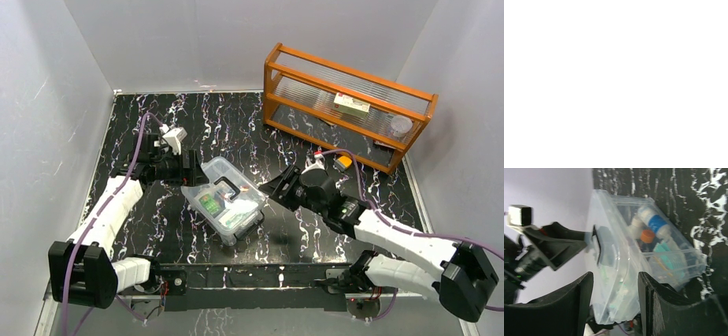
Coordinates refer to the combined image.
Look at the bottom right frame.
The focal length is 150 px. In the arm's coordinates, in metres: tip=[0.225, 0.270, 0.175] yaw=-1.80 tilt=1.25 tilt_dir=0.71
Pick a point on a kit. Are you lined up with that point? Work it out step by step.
Kit: pixel (653, 245)
Going straight down, the gripper lands at: (717, 258)
Gap right in the image ≈ -0.111 m
Gap up in the image ≈ 0.001 m
Image right, in the arm's axes = (cos(yaw), sin(yaw)) = (cos(-1.80), sin(-1.80)) = (-0.227, -0.974)
Image up, in the arm's axes = (-sin(yaw), cos(yaw)) = (0.974, -0.227)
Move = gap right · image right + gap up · image up = -0.111 · (-0.227, -0.974) + 0.001 · (0.974, -0.227) = (0.026, 0.108) m
Goal = tip + move = (0.225, 0.270) + (0.026, 0.108) = (0.251, 0.378) m
Length of the move = √(0.026² + 0.108²) = 0.111 m
Lined up (within 0.02 m)? 0.111 ≥ 0.02, so no
